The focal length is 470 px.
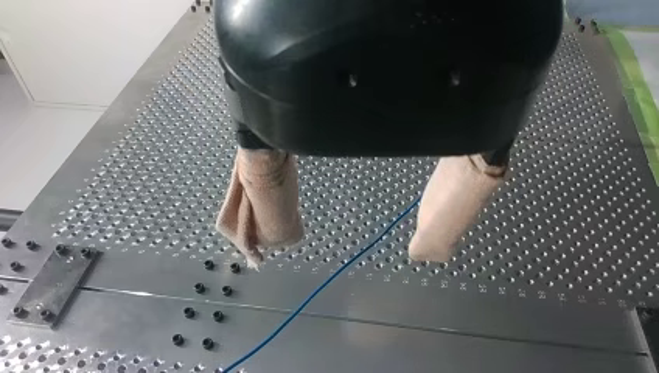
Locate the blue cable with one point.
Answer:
[334,275]

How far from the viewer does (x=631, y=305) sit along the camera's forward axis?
48.2 centimetres

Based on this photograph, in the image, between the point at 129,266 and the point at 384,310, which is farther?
the point at 129,266

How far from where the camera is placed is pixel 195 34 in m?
0.910

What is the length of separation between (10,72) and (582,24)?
2.239 metres

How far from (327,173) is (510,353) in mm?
310

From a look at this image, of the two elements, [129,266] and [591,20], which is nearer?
[129,266]

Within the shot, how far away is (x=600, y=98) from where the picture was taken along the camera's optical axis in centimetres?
73.8

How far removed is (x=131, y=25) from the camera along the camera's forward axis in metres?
1.544

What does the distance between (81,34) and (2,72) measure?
2.508 feet

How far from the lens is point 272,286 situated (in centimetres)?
50.3

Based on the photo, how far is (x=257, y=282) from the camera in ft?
1.666

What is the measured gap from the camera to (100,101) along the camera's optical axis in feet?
5.908

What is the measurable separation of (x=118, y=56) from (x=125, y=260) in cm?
134.6

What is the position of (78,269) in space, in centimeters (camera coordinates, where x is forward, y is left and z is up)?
(51.6, 27.9, -7.4)

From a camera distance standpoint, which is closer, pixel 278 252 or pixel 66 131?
pixel 278 252

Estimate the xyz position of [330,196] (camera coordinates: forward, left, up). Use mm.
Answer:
(596, 6, 6)

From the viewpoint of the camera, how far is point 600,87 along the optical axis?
0.759 m
